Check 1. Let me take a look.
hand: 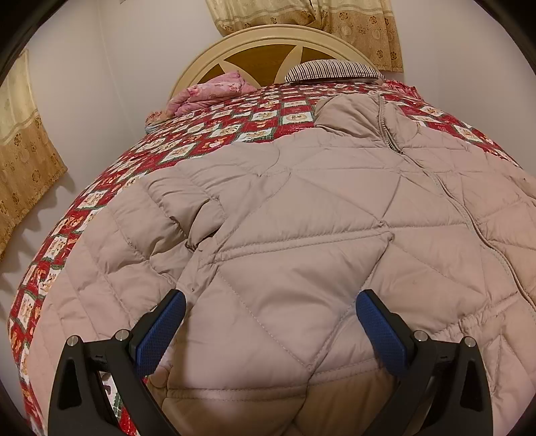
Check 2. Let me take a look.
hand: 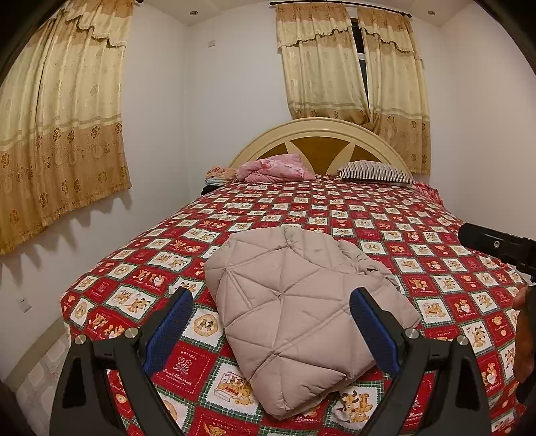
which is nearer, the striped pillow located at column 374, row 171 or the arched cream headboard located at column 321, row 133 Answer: The striped pillow
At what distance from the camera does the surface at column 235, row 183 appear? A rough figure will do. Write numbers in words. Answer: One hundred fifty-nine centimetres
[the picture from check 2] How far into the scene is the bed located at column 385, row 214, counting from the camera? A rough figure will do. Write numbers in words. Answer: Eighty centimetres
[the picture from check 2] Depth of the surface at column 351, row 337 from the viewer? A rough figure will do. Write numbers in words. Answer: Twenty-one centimetres
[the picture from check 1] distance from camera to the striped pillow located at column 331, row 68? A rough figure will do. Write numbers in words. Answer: Eighty-eight centimetres
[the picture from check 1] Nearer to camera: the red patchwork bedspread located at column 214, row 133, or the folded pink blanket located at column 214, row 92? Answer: The red patchwork bedspread
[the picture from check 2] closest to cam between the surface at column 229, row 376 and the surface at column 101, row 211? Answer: The surface at column 229, row 376
